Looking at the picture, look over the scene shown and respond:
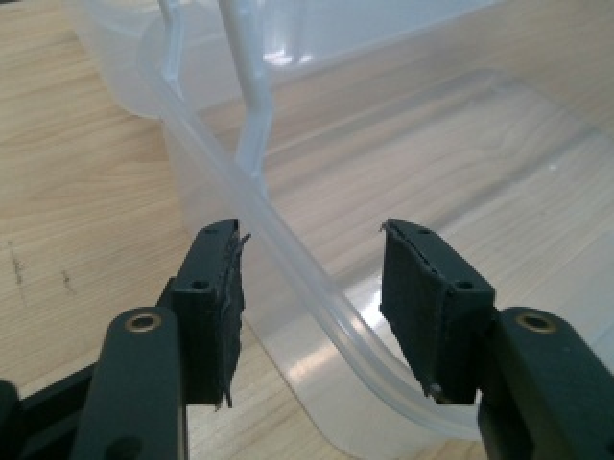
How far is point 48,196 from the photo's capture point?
231 mm

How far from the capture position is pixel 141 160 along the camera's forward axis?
257 millimetres

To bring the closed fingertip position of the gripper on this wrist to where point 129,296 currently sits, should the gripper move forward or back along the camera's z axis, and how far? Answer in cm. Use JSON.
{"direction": "forward", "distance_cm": 8.9}

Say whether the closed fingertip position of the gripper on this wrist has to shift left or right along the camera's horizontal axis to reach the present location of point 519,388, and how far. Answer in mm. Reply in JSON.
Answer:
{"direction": "right", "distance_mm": 31}

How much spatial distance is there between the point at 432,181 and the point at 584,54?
9.88 inches

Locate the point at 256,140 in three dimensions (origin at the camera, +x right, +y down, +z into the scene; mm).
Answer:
(-16, -28, 128)

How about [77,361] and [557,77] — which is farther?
[557,77]

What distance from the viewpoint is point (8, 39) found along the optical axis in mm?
313

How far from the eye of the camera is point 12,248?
0.208 m

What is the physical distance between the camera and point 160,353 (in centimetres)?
6.2

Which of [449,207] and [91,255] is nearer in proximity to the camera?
[91,255]

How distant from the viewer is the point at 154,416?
51 mm

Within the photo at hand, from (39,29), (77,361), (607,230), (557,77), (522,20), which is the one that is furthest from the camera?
(522,20)

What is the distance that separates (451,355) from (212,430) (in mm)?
131

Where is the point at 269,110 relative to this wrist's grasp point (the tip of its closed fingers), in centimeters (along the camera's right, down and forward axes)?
(-1.1, -4.4, 1.2)

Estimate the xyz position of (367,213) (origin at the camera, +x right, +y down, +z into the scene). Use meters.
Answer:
(0.035, -0.010, 0.255)

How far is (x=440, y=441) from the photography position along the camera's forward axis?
0.183 meters

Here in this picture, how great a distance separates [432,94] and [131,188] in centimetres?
23.9

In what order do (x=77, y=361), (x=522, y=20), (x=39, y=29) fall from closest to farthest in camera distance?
(x=77, y=361) → (x=39, y=29) → (x=522, y=20)

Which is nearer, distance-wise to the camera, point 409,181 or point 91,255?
point 91,255

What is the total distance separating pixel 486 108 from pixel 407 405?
30.9 cm

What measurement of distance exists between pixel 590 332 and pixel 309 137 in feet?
0.642

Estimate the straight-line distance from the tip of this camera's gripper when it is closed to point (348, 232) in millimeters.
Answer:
133

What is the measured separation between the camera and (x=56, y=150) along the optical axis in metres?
0.252

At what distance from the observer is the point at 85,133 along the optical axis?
264 mm

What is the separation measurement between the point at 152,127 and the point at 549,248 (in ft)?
0.856

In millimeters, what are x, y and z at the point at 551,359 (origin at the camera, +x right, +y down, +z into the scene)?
(35, 19, 63)
